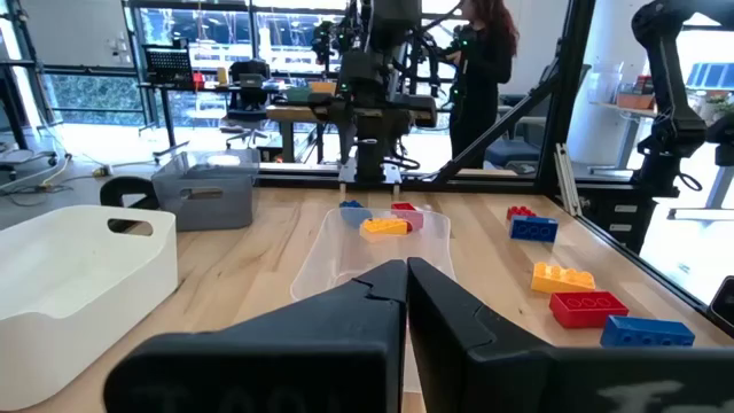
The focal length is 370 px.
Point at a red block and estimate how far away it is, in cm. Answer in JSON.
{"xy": [582, 309], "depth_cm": 37.5}
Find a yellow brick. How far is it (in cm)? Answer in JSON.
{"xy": [554, 280], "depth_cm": 43.1}
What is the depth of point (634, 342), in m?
0.335
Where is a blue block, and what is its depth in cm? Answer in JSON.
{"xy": [631, 332], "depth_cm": 33.4}
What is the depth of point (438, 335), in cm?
7.0
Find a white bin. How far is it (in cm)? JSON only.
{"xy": [87, 277], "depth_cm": 41.4}
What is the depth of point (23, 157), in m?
3.321
